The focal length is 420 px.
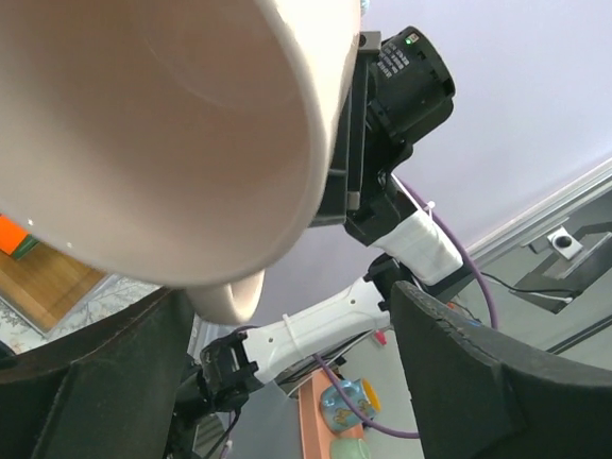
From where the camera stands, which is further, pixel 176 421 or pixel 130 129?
pixel 176 421

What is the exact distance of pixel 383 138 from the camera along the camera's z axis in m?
0.300

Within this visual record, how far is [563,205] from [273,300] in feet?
1.948

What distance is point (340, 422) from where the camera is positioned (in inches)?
35.47

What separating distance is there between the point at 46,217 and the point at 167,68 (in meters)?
0.065

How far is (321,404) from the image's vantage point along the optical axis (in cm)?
91.9

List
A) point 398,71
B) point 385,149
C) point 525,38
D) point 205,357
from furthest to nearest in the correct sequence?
point 525,38 → point 205,357 → point 385,149 → point 398,71

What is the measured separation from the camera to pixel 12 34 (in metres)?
0.102

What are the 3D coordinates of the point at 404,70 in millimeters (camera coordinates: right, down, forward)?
(62, -100, 265)

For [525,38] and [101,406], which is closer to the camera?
[101,406]

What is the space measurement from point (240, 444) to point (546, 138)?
29.93 inches

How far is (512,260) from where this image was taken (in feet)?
3.014

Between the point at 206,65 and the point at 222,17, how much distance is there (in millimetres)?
16

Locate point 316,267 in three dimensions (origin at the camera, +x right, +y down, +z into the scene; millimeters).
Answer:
(20, 77, 853)

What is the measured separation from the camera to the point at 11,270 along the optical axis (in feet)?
1.573

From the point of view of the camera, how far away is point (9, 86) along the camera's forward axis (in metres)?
0.104

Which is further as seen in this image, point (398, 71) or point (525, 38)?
point (525, 38)

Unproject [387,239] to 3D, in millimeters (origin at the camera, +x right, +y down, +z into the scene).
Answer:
(76, 10, 395)

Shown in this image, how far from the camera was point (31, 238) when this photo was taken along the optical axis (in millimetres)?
481

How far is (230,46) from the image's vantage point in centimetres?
13.4

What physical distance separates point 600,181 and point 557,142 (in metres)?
0.107

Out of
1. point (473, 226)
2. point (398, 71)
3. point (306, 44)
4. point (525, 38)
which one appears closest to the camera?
point (306, 44)

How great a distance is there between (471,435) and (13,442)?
0.259ft
